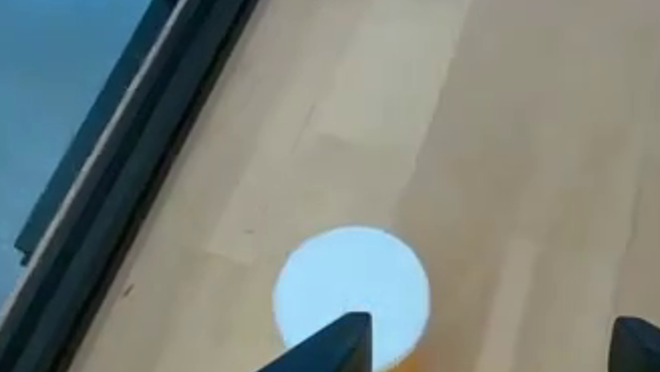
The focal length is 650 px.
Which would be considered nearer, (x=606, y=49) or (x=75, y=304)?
(x=75, y=304)

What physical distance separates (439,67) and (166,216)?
137 millimetres

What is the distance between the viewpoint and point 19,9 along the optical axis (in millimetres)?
1614

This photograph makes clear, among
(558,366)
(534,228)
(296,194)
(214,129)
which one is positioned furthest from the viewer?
(214,129)

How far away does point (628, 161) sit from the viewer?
265 mm

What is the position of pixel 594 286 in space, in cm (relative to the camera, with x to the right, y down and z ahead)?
(10.4, 3.9, 24.2)

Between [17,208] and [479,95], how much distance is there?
1.264 m

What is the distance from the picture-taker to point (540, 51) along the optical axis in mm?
297

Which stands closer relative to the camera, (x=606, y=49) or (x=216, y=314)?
(x=216, y=314)

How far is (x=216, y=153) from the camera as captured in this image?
0.968 ft

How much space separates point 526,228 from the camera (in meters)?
0.258

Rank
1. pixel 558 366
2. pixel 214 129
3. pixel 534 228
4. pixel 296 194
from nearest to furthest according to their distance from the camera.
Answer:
pixel 558 366 → pixel 534 228 → pixel 296 194 → pixel 214 129

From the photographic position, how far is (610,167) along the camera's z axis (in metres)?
0.265

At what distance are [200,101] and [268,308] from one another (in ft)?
0.338

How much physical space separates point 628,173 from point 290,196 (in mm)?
144

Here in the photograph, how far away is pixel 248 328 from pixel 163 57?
4.93 inches

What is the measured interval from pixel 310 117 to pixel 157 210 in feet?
0.248

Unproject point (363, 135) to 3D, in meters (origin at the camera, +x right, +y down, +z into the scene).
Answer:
(0.015, -0.022, 0.289)

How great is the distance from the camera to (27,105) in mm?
1481

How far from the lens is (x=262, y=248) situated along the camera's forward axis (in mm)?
271

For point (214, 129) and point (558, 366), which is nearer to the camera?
point (558, 366)

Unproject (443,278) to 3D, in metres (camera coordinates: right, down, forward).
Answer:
(0.045, 0.037, 0.253)

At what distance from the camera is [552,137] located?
275mm
